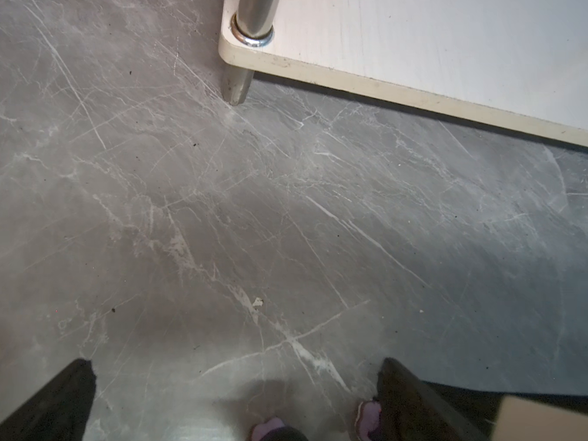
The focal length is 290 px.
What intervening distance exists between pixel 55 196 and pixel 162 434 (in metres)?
0.162

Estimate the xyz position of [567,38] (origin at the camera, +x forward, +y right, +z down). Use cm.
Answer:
(33.2, 25.5, -16.4)

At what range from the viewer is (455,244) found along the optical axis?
297 mm

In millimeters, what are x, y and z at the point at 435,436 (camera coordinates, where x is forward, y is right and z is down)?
(83, 34, 50)

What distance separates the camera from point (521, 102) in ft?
0.904

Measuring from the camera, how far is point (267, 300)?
0.216 metres

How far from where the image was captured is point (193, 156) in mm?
223

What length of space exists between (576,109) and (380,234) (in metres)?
0.195

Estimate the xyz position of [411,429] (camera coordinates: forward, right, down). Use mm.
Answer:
(92, 31, 54)

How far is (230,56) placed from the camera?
194mm

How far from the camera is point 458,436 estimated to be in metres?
0.077

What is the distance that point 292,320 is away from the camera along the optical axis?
220 mm

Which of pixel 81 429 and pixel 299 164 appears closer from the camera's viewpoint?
pixel 81 429

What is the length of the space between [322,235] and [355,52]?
131 millimetres

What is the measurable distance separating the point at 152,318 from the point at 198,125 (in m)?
0.145

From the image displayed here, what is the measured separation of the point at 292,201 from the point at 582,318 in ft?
0.947

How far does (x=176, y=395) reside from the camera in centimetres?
17.8

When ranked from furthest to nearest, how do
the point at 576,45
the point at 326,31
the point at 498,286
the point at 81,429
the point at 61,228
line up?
the point at 576,45 → the point at 498,286 → the point at 326,31 → the point at 61,228 → the point at 81,429

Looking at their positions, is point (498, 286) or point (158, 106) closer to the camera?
point (158, 106)

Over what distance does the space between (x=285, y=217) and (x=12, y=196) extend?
0.646ft

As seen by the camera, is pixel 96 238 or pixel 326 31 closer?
pixel 96 238

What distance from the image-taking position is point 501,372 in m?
0.277

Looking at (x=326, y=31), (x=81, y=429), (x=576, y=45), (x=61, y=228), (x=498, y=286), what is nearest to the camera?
(x=81, y=429)
